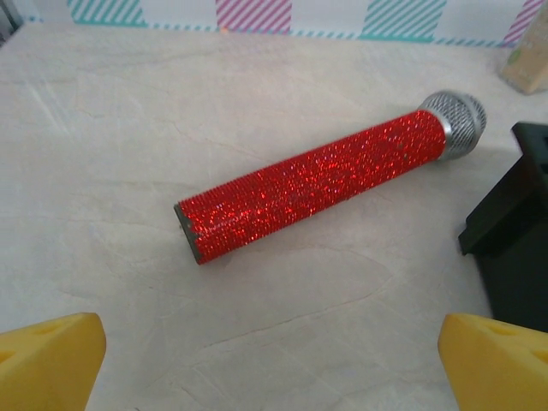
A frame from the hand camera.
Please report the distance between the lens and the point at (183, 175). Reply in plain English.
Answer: I'd say 24.7 centimetres.
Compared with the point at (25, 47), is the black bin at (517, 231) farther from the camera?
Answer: no
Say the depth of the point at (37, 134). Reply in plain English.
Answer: The depth is 26.7 centimetres.
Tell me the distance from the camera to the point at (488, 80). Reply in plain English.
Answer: 34.0 centimetres or so.
